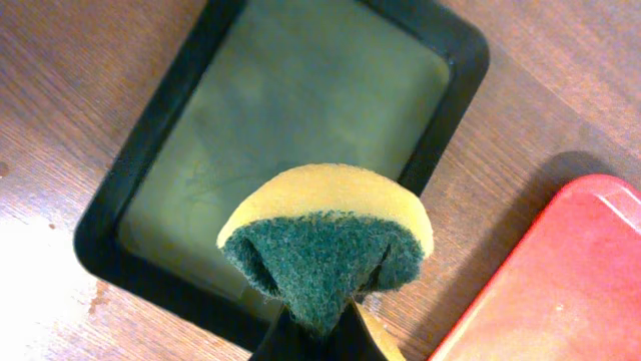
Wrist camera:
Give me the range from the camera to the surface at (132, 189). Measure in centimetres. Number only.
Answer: 23.5
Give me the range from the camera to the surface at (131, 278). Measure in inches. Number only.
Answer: 8.6
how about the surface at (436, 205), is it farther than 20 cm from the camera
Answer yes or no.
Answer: yes
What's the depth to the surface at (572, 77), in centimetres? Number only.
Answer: 28.4
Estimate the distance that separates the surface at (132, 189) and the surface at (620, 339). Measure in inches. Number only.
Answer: 16.9
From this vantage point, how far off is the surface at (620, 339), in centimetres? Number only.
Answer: 28.8
